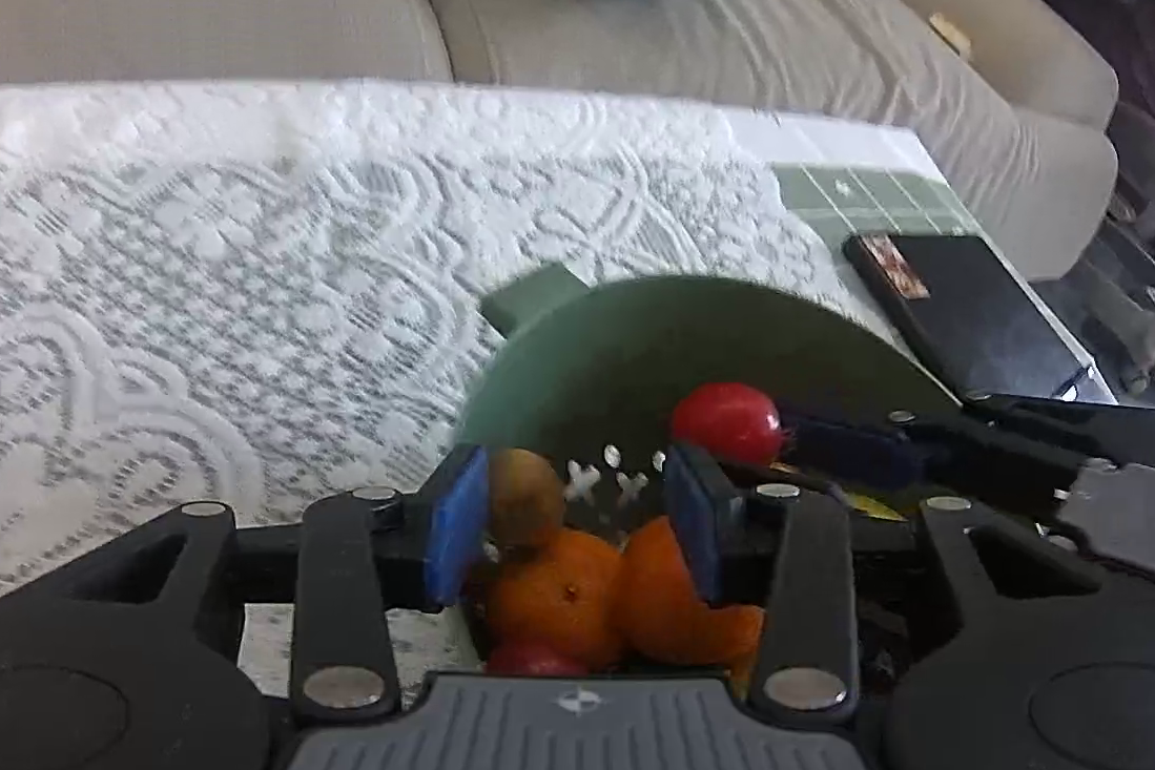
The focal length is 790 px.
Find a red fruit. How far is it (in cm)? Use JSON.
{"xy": [726, 420], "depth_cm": 21.3}
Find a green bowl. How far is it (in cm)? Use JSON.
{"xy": [574, 371], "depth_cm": 24.6}
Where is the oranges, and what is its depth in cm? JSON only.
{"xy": [563, 597], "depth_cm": 20.9}
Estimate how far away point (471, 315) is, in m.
0.330
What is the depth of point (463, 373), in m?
0.306
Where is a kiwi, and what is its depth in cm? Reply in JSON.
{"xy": [523, 499], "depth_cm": 21.2}
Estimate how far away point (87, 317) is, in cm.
26.1
